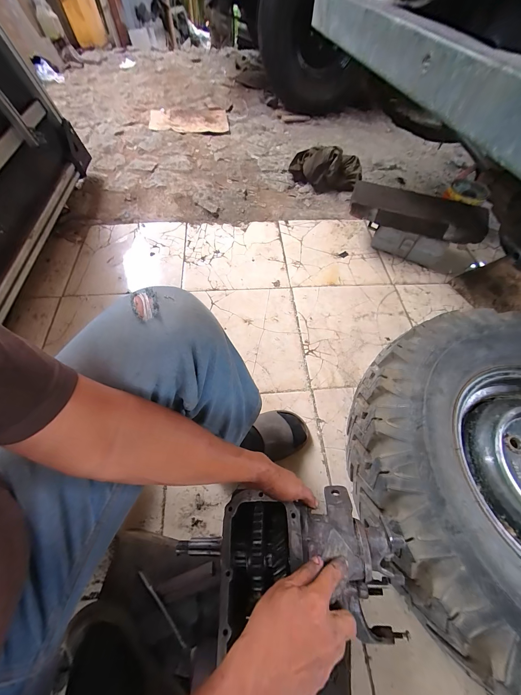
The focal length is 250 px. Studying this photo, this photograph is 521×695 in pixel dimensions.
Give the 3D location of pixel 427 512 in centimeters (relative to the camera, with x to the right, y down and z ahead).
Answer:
(28.2, 28.0, 42.7)

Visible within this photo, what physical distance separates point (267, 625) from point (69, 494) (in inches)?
10.06

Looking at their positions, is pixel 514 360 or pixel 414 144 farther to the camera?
pixel 414 144

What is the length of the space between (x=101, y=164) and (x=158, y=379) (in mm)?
1601

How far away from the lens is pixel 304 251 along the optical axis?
1.02 m

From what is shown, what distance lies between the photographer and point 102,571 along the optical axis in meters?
0.53

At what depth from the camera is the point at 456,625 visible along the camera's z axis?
1.201ft

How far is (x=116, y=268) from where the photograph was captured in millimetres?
942

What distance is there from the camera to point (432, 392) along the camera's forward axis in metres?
0.53

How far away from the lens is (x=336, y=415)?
708mm

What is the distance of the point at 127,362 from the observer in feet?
0.84

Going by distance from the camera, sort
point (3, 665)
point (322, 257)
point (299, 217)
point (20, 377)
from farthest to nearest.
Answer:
point (299, 217), point (322, 257), point (3, 665), point (20, 377)

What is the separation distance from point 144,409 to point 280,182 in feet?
4.50

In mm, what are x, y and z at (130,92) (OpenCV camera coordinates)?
(-912, -1795, 1773)

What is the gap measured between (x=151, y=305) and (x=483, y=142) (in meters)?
0.69

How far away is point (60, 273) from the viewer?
3.041 ft

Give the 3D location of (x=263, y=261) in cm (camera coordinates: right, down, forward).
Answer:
(1.2, -34.4, 100.8)

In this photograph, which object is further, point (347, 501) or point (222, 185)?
point (222, 185)

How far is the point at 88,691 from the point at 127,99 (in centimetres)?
269.2

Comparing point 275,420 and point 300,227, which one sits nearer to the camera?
point 275,420

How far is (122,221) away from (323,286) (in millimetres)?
893

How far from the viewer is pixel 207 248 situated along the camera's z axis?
3.357ft

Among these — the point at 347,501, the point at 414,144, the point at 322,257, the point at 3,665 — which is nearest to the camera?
the point at 3,665
